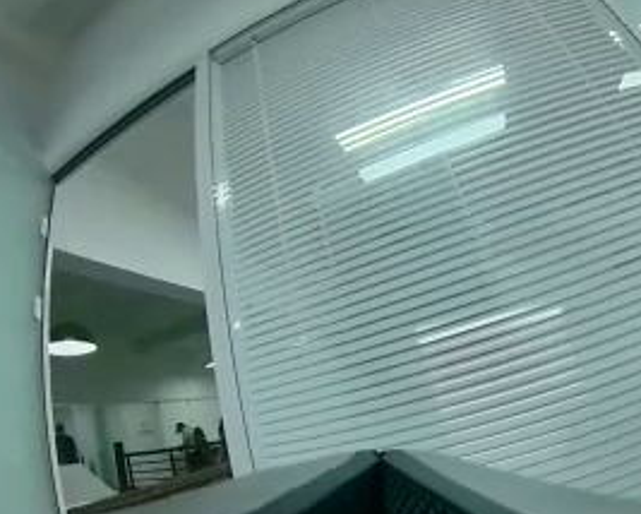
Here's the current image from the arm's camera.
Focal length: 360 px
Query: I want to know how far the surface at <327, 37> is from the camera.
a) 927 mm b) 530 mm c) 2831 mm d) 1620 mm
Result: a
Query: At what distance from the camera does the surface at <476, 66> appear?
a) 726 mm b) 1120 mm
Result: a
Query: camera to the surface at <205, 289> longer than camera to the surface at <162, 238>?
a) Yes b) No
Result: b
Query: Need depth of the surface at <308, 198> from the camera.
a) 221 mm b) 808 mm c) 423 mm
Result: b
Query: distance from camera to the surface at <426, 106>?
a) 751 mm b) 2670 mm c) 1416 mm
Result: a
